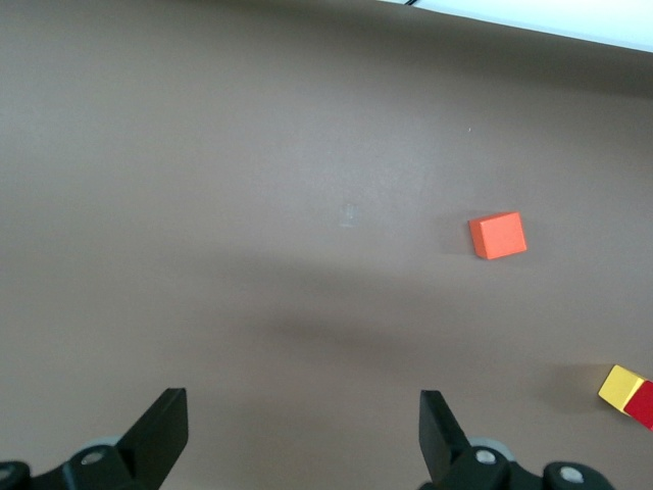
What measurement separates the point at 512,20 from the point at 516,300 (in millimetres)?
363

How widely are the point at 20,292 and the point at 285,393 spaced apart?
41.7 centimetres

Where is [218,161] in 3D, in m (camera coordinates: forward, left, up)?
(0.541, 0.152, 0.120)

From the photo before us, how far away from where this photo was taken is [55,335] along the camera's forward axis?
58.1 centimetres

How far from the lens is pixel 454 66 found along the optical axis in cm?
51.2

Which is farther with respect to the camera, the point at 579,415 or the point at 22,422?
the point at 22,422

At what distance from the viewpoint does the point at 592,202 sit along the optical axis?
517mm

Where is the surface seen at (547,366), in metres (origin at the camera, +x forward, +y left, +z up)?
(0.543, -0.301, -0.163)

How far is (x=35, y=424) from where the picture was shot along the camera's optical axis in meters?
0.60

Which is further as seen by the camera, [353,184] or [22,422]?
[22,422]

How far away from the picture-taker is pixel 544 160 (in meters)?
0.52

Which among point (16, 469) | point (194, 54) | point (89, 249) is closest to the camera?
point (16, 469)

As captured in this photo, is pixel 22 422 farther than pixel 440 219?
Yes

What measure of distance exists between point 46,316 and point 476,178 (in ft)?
2.12

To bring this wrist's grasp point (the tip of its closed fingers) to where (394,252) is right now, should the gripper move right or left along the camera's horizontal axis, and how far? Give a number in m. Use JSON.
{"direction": "right", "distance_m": 0.098}

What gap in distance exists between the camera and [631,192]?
51.3 cm

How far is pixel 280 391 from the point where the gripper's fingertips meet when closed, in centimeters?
43.3

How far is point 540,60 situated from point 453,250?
0.876ft

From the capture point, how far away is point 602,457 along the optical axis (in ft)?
1.81

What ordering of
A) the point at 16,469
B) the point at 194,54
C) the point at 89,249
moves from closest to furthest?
the point at 16,469 < the point at 194,54 < the point at 89,249

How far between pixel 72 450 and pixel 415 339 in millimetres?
544

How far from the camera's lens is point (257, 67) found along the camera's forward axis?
52.7cm

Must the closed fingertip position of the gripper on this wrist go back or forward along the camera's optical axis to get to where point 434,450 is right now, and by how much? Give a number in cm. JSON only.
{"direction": "back", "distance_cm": 3.6}

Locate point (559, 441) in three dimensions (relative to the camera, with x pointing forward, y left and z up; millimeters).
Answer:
(552, -324, -271)

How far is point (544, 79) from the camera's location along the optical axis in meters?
0.51

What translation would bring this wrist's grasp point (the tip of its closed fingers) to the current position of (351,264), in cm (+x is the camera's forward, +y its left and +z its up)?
(38.1, -4.0, 4.1)

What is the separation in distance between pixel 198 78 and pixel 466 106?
14.20 inches
